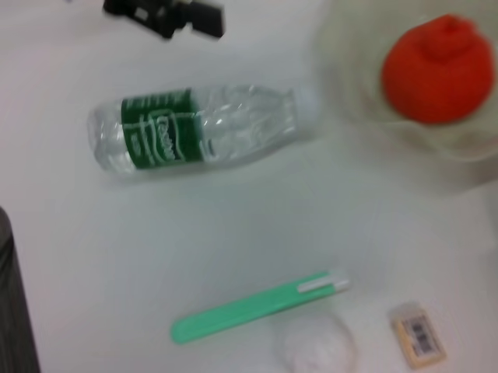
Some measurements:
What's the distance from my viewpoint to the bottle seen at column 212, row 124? approx. 35.6 cm
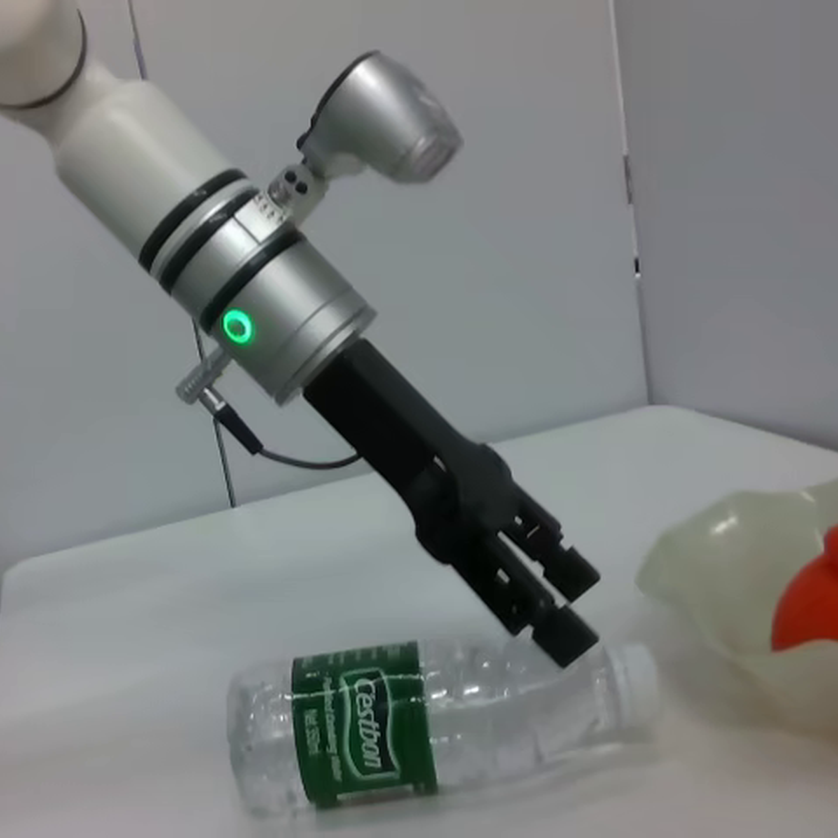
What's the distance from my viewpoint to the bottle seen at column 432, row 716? approx. 43.2 cm
